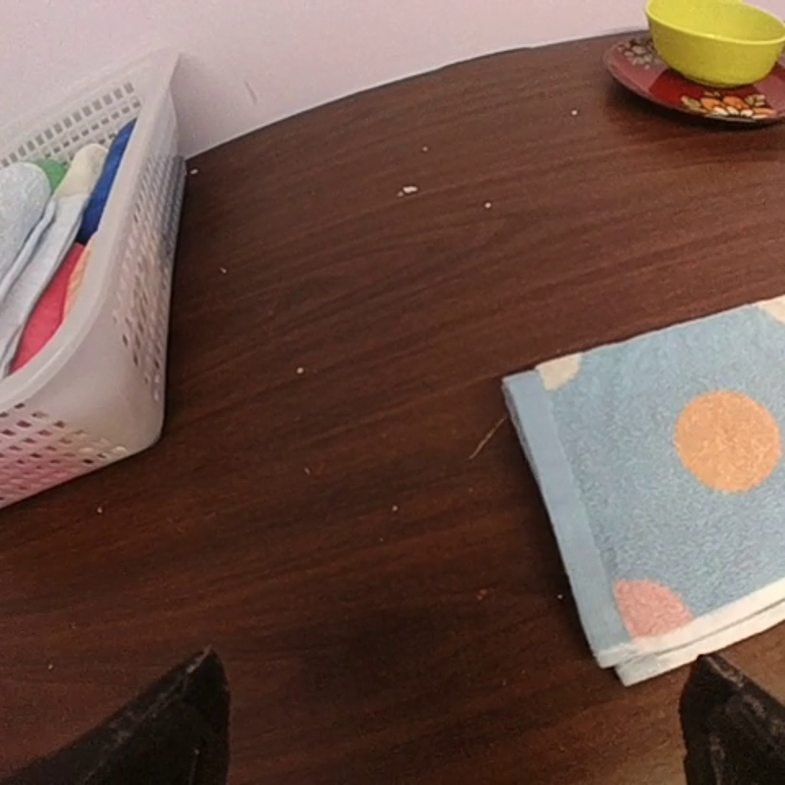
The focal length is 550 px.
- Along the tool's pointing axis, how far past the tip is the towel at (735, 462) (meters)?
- 0.105 m more.
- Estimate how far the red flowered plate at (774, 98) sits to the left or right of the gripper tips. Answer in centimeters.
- For the red flowered plate at (774, 98): 24.2 cm to the right.
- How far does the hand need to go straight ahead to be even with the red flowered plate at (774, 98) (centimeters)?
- 32.9 cm ahead.
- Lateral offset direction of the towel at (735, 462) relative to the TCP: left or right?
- Hmm, right.
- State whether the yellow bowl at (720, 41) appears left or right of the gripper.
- I'd say right.
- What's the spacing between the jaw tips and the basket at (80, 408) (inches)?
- 7.5 in away.
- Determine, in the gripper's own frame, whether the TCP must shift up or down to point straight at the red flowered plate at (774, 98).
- In the gripper's own frame, the vertical direction toward the red flowered plate at (774, 98) is up.
